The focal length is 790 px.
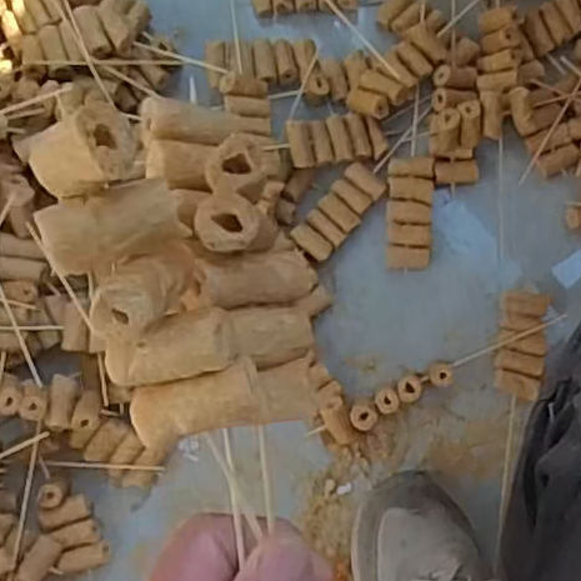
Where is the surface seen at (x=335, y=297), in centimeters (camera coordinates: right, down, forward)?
(3.8, 0.6, 66.4)

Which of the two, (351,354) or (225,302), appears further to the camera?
(351,354)

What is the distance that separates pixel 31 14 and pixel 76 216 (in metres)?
0.517

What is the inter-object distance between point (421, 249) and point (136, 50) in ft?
0.963

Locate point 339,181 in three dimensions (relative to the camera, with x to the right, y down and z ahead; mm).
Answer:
(42, -92, 663)

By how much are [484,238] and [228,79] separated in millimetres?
251

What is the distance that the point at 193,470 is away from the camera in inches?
25.75

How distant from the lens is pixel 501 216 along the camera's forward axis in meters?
0.662

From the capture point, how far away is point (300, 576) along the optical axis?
0.816 feet

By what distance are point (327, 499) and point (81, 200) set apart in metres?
0.472

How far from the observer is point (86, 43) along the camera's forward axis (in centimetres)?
64.6

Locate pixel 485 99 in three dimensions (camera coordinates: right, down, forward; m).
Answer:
(0.158, -0.155, 0.627)

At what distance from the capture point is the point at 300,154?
64.3cm

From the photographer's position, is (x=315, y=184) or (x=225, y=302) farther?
(x=315, y=184)

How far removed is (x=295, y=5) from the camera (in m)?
0.692

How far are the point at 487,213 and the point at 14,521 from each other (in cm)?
45.8

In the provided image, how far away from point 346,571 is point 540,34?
47.8cm

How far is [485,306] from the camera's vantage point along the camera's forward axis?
655mm

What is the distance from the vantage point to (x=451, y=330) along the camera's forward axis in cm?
65.7

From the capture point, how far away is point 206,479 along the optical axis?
25.77 inches
